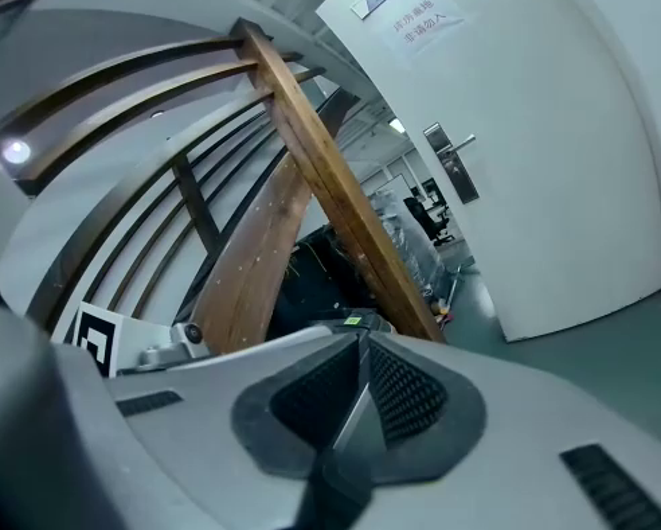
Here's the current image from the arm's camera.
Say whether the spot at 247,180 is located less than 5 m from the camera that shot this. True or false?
True.
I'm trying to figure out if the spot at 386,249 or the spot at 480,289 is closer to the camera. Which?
spot at 386,249
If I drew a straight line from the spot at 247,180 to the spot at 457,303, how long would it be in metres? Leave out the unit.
2.54
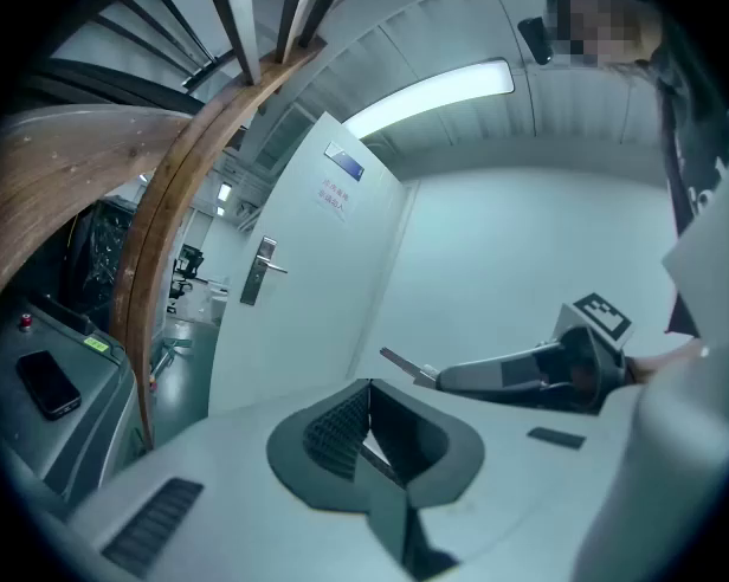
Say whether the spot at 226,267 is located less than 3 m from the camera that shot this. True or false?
False.
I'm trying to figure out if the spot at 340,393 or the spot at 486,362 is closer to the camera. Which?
spot at 340,393
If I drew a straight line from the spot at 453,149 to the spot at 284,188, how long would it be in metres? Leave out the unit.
1.43
